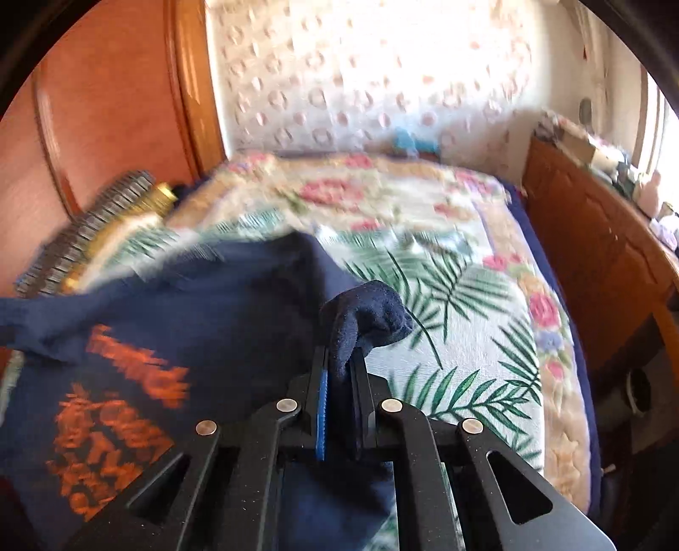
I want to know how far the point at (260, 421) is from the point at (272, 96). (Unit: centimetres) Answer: ~208.0 cm
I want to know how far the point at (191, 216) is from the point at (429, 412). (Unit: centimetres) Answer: ~89.8 cm
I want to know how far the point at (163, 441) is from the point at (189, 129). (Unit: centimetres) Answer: ~136.2 cm
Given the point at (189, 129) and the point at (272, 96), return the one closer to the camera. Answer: the point at (189, 129)
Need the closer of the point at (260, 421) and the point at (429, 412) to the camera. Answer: the point at (260, 421)
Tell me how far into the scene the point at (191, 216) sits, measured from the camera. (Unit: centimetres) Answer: ~77.1 cm
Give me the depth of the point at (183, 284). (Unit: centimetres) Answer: ~22.4 cm
